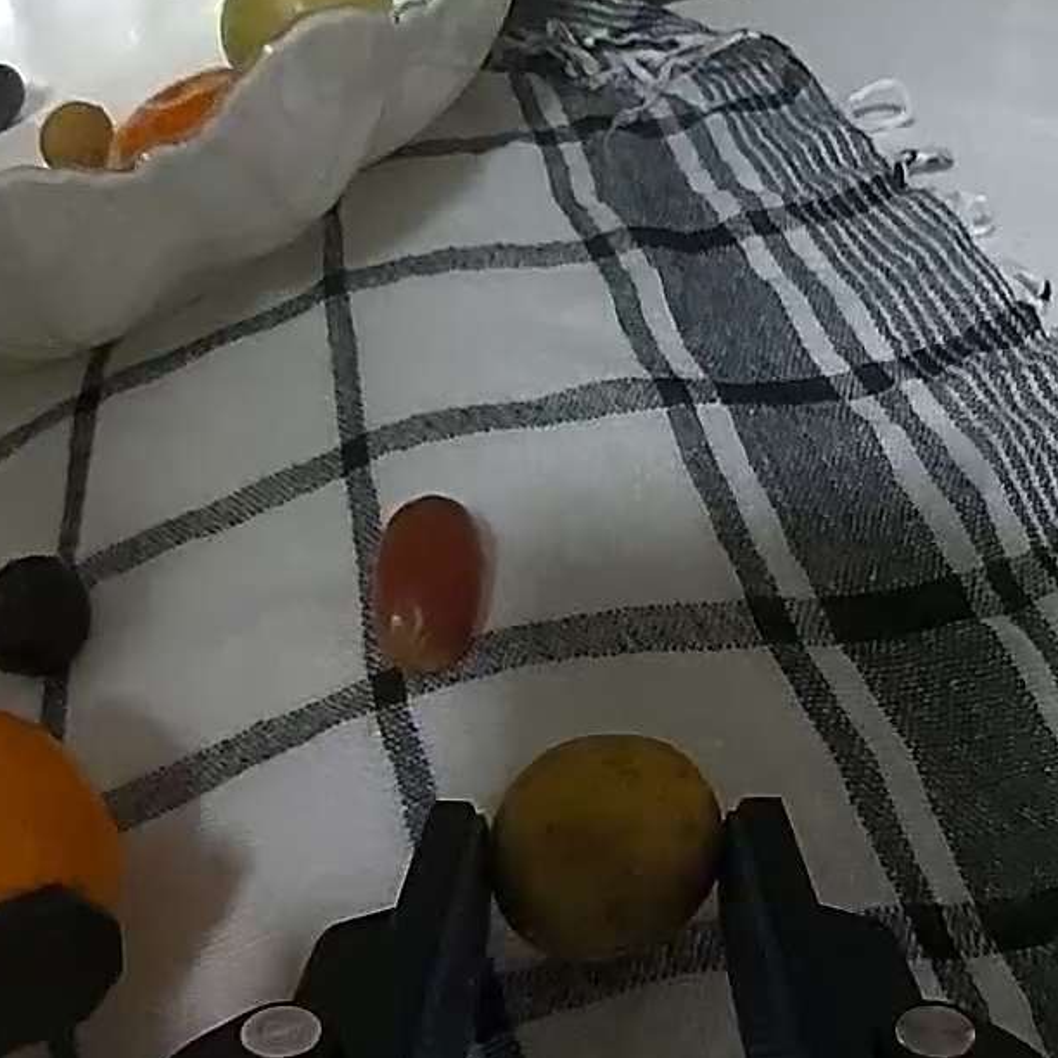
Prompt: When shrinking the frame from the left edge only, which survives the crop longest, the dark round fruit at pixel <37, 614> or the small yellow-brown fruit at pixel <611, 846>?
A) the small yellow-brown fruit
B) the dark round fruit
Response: A

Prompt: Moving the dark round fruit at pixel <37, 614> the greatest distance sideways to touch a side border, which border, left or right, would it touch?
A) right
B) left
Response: A

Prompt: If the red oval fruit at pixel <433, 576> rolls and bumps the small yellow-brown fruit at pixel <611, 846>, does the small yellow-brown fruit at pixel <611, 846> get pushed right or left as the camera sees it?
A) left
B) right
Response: B

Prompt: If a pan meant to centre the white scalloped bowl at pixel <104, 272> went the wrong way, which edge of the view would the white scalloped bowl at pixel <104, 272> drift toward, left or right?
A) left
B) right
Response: A

